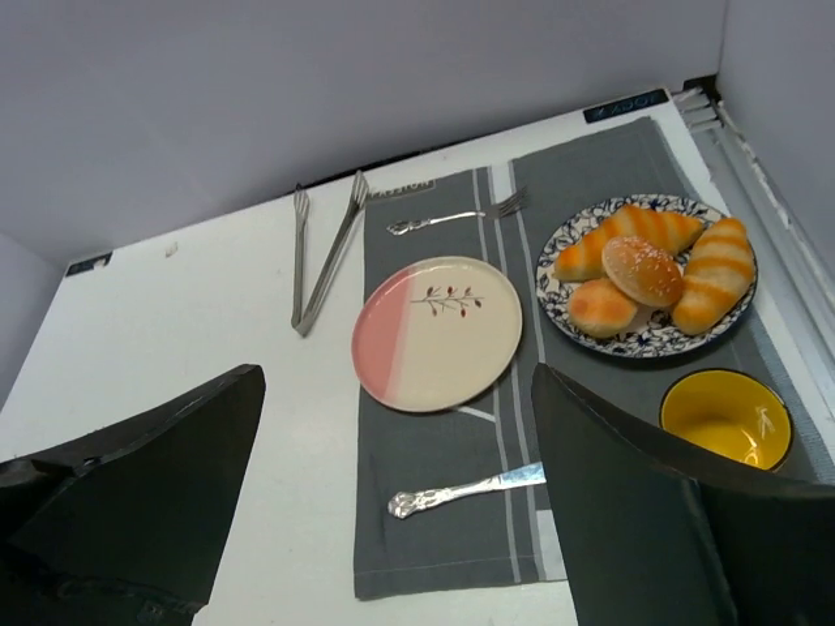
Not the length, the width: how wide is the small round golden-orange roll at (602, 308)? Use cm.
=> 6.1 centimetres.
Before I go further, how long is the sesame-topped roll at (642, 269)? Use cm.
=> 8.2 centimetres.
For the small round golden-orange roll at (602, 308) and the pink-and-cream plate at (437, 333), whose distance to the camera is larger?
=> The pink-and-cream plate.
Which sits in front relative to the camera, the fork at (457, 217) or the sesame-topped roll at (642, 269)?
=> The sesame-topped roll.
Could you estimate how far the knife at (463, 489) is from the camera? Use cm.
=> 49.7 centimetres.
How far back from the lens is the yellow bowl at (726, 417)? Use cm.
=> 43.7 centimetres.
